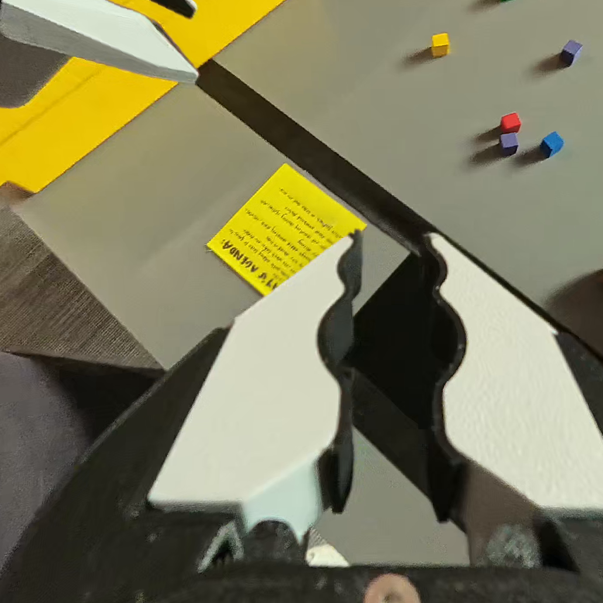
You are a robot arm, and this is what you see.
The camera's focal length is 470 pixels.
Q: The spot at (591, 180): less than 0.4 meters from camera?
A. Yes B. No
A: A
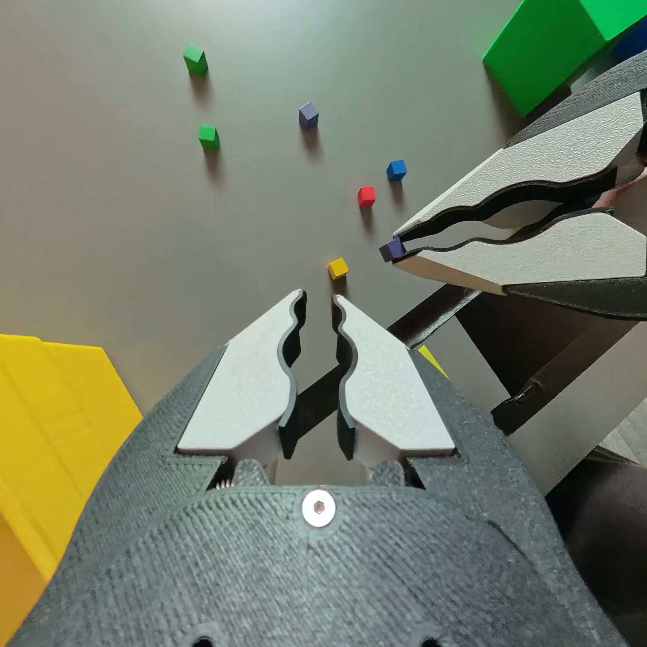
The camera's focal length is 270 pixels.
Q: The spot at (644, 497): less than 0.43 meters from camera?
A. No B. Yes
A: B
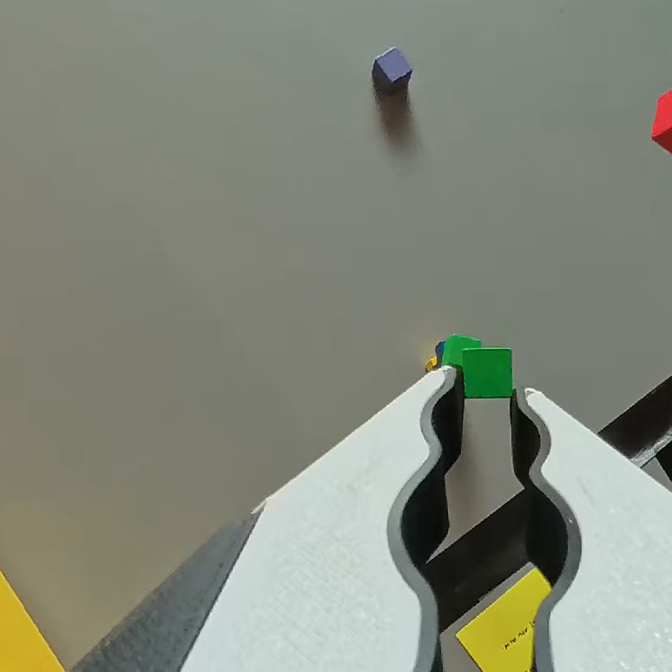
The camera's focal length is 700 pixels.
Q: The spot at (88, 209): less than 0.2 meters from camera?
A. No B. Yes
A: A
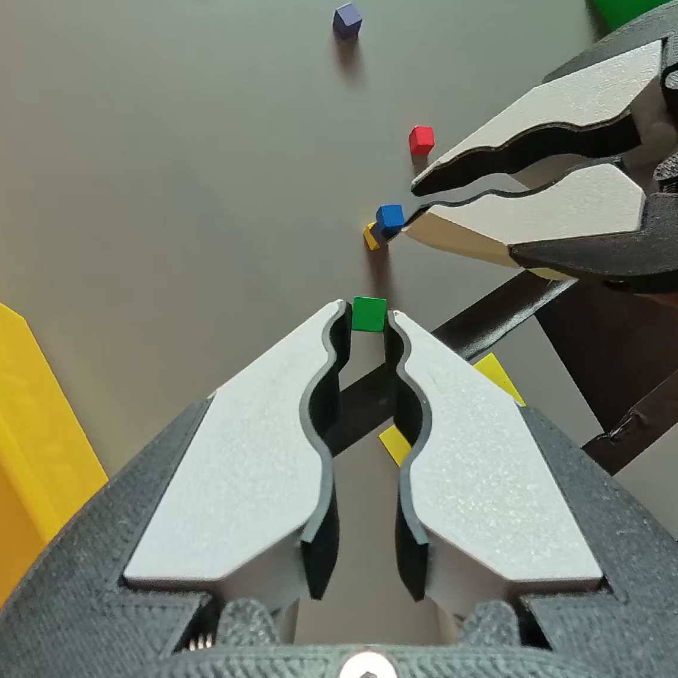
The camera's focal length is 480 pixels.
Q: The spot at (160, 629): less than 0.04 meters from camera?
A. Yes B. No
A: B
